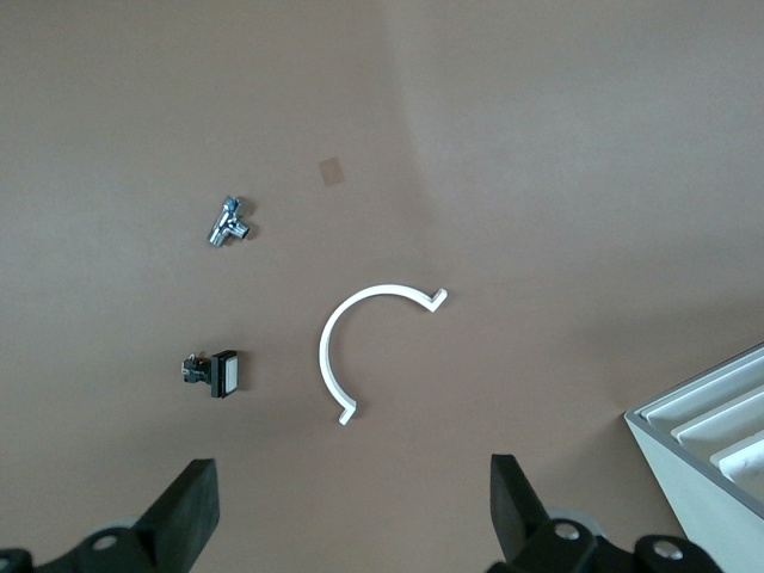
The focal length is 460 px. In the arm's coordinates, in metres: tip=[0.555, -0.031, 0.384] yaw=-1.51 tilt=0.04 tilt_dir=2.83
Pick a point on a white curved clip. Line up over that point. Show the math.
White curved clip: at (431, 303)
Where the gripper would land: (382, 303)
Error right in the image ≈ 0.057 m
Error up in the image ≈ 0.002 m
Image right, in the arm's axes = (cos(yaw), sin(yaw)) = (cos(-1.51), sin(-1.51)) = (0.061, -0.998)
Image up, in the arm's axes = (-sin(yaw), cos(yaw)) = (0.998, 0.061)
Move = error right × image right + error up × image up = 0.057 × (0.061, -0.998) + 0.002 × (0.998, 0.061) = (0.005, -0.057) m
Target = tip + move = (0.555, -0.031) + (0.005, -0.057) = (0.560, -0.088) m
Distance to move = √(0.005² + (-0.057)²) = 0.057 m
Already lined up (within 0.02 m)? 0.057 ≥ 0.02, so no
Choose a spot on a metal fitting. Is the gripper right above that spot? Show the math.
Metal fitting: at (227, 226)
Where the gripper would land: (382, 303)
Error right in the image ≈ -0.175 m
Error up in the image ≈ 0.096 m
Image right, in the arm's axes = (cos(yaw), sin(yaw)) = (cos(-1.51), sin(-1.51)) = (0.061, -0.998)
Image up, in the arm's axes = (-sin(yaw), cos(yaw)) = (0.998, 0.061)
Move = error right × image right + error up × image up = -0.175 × (0.061, -0.998) + 0.096 × (0.998, 0.061) = (0.085, 0.181) m
Target = tip + move = (0.555, -0.031) + (0.085, 0.181) = (0.640, 0.150) m
Distance to move = √(0.085² + 0.181²) = 0.200 m
Lined up (within 0.02 m)? 0.200 ≥ 0.02, so no
